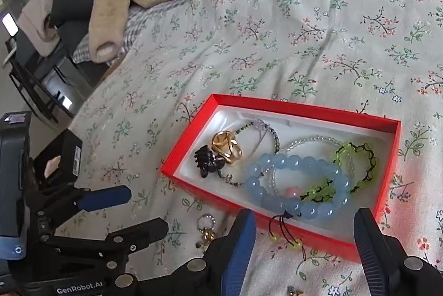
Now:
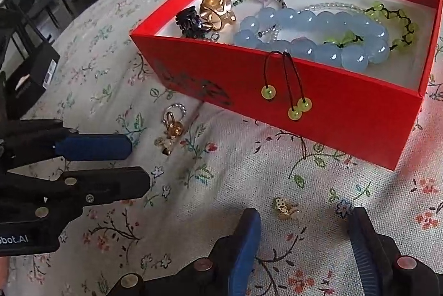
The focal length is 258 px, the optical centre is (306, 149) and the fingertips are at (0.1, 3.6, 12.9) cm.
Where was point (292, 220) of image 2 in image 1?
out of view
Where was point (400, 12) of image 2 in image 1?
[365, 146]
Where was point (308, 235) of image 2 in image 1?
out of view
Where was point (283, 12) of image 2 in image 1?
[277, 157]
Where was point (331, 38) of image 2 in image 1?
[313, 182]
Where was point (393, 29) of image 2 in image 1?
[360, 161]
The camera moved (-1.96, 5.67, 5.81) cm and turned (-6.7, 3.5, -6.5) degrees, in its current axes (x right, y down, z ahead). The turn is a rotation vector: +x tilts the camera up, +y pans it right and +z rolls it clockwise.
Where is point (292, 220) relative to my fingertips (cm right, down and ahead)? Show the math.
In image 1: out of view, so can't triangulate
Estimated depth ≈ 11.7 cm
Right of the camera = (x - centre x) * depth / focal length = (292 - 306) * 11.7 / 258 = -0.6 cm
Down from the camera = (y - centre y) * depth / focal length = (220 - 149) * 11.7 / 258 = 3.2 cm
From the fingertips = (right, down, depth) - fingertips = (-0.6, 3.2, 11.7) - (0.1, 3.6, 12.9) = (-0.7, -0.4, -1.2) cm
Would closing now pinch that exact spot? yes
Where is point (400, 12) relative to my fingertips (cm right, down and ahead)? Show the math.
In image 1: (365, 146)
Lens distortion: too large to triangulate
Estimated depth ≈ 12.2 cm
Right of the camera ≈ 5.2 cm
Down from the camera ≈ -7.6 cm
From the fingertips = (right, down, depth) - fingertips = (5.2, -7.6, 12.2) - (0.1, 3.6, 12.9) = (5.1, -11.2, -0.7) cm
Would closing now pinch that exact spot? no
